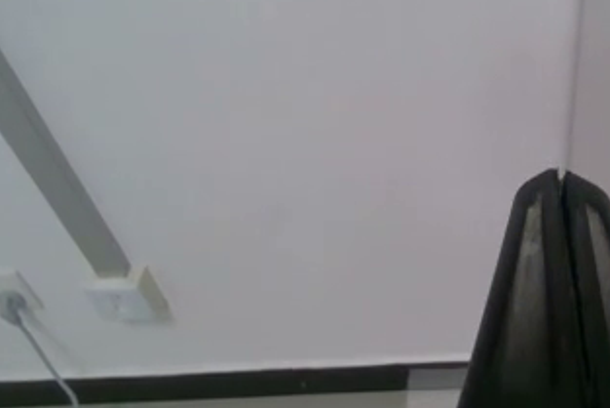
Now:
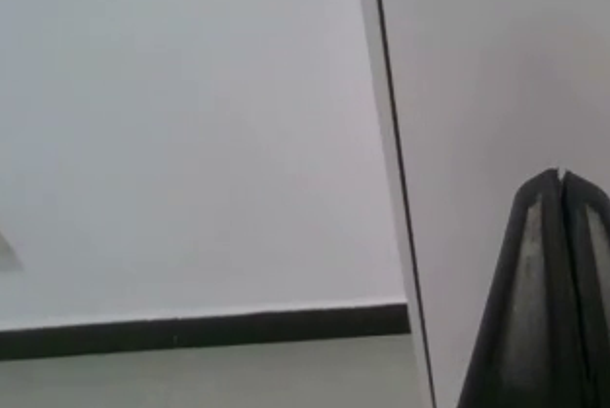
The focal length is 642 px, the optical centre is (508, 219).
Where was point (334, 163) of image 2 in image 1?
[485, 234]
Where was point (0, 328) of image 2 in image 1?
[147, 373]
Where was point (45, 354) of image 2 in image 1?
[184, 397]
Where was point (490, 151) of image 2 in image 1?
out of view
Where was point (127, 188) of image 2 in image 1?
[287, 254]
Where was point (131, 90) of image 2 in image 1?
[308, 170]
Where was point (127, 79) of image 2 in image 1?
[306, 160]
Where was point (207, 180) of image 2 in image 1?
[363, 248]
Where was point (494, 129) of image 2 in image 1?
out of view
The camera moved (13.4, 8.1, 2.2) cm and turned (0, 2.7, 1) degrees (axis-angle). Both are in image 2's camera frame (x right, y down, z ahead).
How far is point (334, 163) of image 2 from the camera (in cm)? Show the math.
Match in image 1: (485, 234)
Lens distortion: small
Corrected for the turn = (485, 234) rotated by (0, -2.7, -1) degrees = (455, 235)
Disparity in x = 455 − 334 = 121 px
Pixels from centre = 455 − 508 = -53 px
Depth = (focal length × move right − pixels from centre × move ahead) / disparity = (642 × 13.4 − (-53) × 2.2) / 121 = (8602.8 − (-116.6)) / 121 = 8719.4 / 121 = 72.1 cm
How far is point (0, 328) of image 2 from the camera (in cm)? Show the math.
Match in image 1: (147, 373)
Lens distortion: small
Corrected for the turn = (147, 373) rotated by (0, -2.7, -1) degrees = (109, 384)
Disparity in x = 109 − 0 = 109 px
Pixels from centre = 109 − 508 = -399 px
Depth = (focal length × move right − pixels from centre × move ahead) / disparity = (642 × 13.4 − (-399) × 2.2) / 109 = (8602.8 − (-877.8)) / 109 = 9480.6 / 109 = 87.0 cm
